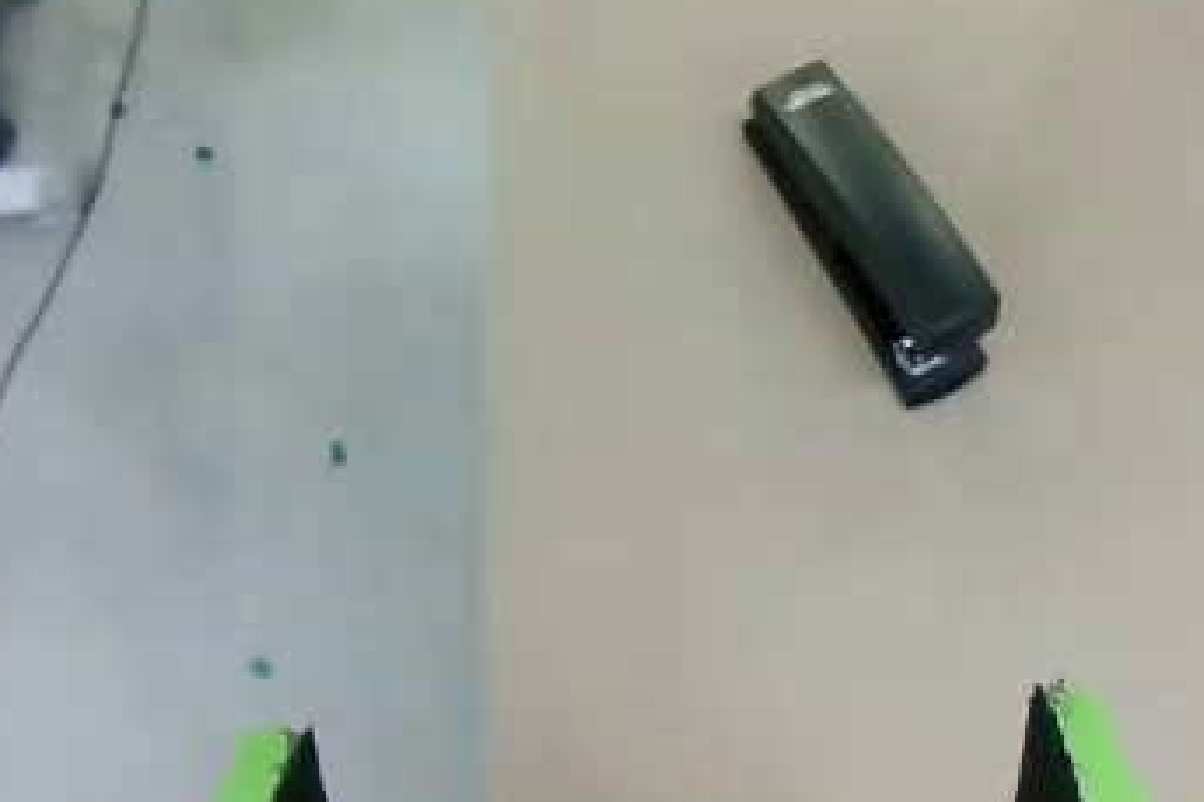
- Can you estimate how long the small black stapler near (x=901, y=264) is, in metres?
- 0.121 m.
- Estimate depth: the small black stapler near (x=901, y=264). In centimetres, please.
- 38.5 cm.
